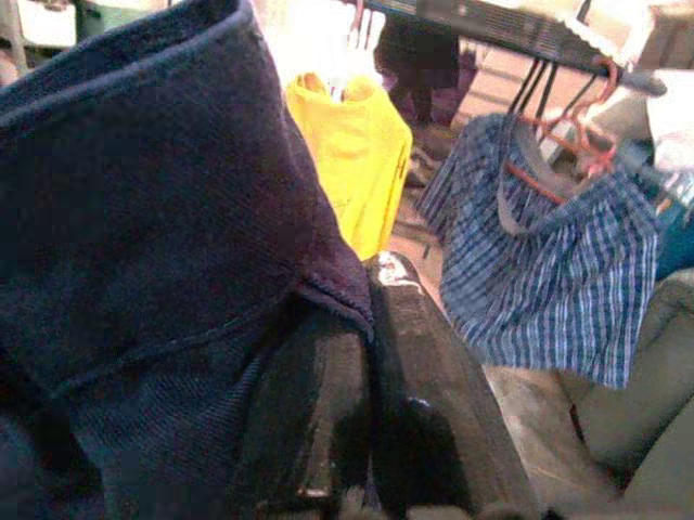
Measured from the camera, is the surface at (211,233) farther than the surface at (652,472)? Return JSON. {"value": false}
Which is nearer in depth, the surface at (669,398) or the surface at (630,356)? Return JSON. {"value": "surface at (630,356)"}
At what distance from the camera does the surface at (466,367) appear in m? Return JSON. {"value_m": 0.061}
